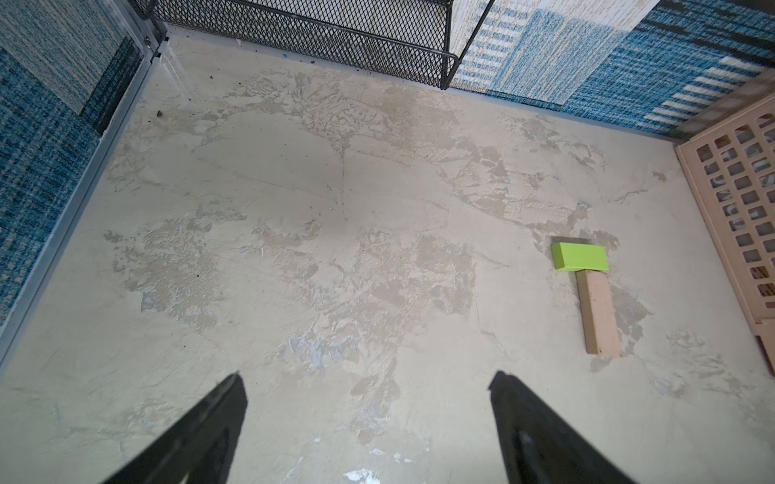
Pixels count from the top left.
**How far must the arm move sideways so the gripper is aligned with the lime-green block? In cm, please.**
23.4 centimeters to the right

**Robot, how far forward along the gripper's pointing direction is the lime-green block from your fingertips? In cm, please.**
around 21.7 centimeters

